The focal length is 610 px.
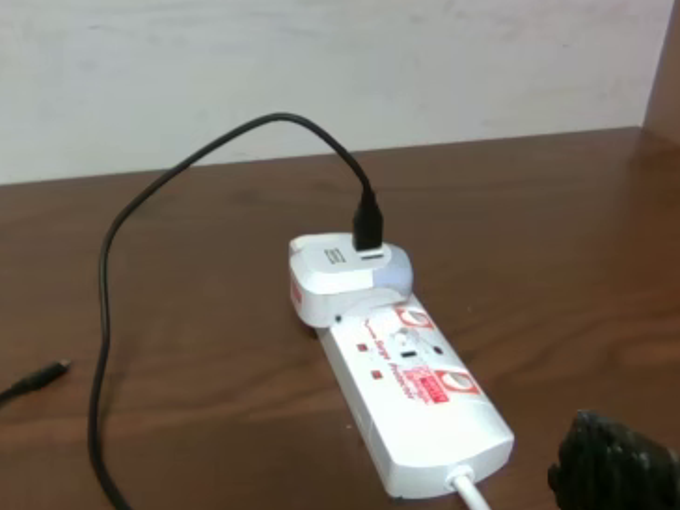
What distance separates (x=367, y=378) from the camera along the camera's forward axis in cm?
31.7

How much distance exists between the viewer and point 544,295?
440 mm

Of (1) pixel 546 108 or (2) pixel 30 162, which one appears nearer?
(2) pixel 30 162

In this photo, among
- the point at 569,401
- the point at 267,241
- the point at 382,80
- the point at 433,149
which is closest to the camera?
the point at 569,401

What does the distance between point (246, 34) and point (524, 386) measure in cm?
39.0

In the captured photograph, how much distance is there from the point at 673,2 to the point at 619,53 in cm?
6.6

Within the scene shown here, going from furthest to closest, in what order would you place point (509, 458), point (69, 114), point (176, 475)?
point (69, 114) > point (509, 458) > point (176, 475)

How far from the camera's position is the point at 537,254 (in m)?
0.487

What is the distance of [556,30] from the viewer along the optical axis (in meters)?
0.655

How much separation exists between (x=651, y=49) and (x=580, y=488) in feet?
2.350

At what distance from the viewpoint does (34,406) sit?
1.034 feet

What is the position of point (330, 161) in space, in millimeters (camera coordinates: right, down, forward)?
(-11, -96, 627)

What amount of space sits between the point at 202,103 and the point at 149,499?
40.2cm

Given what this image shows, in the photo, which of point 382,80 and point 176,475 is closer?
point 176,475

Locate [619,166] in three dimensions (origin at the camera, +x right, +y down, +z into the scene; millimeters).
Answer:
(270, -87, 641)

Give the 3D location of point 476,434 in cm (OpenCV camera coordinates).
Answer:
(6.1, 8.2, 28.8)

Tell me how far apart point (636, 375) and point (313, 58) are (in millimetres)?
386

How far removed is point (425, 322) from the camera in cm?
36.1

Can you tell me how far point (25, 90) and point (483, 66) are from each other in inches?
17.80

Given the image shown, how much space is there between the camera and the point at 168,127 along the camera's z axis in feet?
1.883

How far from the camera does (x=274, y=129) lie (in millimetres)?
613

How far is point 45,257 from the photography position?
447 mm

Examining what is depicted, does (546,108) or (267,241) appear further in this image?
(546,108)
